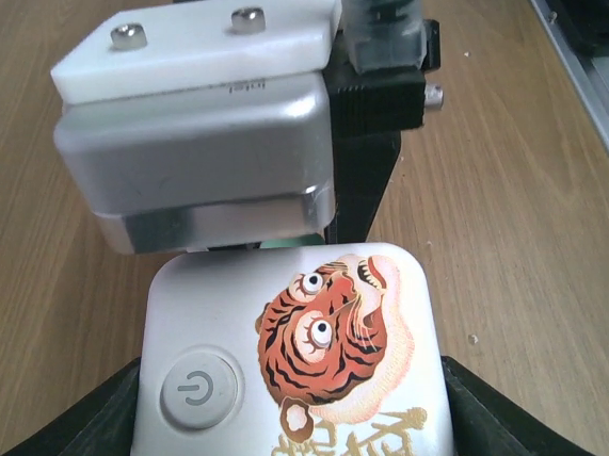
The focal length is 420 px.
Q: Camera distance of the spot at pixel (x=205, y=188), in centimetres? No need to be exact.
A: 6 centimetres
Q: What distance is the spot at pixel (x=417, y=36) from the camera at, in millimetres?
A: 65 millimetres
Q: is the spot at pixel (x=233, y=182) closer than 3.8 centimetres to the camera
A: No
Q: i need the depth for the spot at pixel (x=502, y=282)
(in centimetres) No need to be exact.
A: 22 centimetres
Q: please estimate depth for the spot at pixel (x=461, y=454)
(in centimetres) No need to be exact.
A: 8 centimetres
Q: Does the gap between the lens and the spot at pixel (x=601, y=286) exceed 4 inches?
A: Yes
